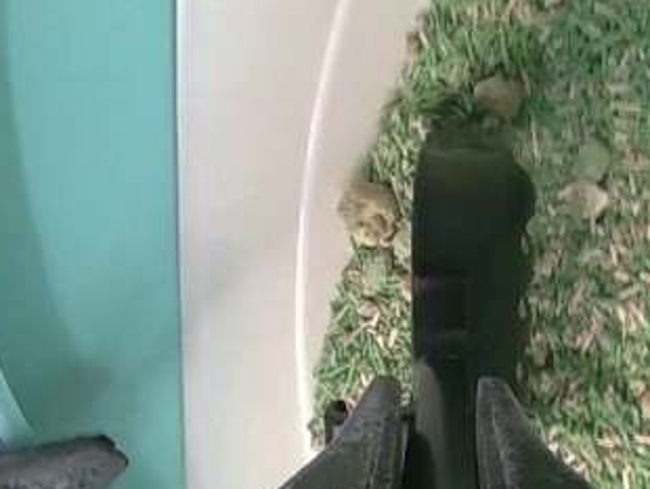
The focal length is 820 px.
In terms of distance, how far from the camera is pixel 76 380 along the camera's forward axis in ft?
0.734

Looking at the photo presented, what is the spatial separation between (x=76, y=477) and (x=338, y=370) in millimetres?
99

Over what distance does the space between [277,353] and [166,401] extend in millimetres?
41

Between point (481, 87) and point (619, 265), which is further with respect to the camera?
point (481, 87)

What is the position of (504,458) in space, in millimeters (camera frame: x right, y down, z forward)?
(24, 28, 105)

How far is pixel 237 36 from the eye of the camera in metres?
0.236

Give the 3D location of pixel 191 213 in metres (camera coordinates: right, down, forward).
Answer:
(-0.037, -0.008, 0.240)

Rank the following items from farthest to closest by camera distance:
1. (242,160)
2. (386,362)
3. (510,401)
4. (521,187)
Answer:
(386,362), (242,160), (521,187), (510,401)

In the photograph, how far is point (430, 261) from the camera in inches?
6.80

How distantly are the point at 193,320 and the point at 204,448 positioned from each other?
0.044 metres

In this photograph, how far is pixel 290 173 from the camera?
259 millimetres

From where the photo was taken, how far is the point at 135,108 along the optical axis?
22.1 cm

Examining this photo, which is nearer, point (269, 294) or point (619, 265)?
point (619, 265)

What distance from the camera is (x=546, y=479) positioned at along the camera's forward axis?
97mm

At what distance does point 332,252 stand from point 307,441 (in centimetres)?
6.9

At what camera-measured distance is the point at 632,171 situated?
0.212m

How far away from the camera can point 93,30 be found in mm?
208

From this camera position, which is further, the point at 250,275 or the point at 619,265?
the point at 250,275

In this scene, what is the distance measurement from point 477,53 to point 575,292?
0.081 meters

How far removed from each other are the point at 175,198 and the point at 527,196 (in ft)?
0.331

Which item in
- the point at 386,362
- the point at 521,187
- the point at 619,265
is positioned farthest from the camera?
the point at 386,362

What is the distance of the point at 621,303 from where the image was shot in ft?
0.694

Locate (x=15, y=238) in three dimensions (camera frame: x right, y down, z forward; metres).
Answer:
(-0.071, -0.001, 0.203)
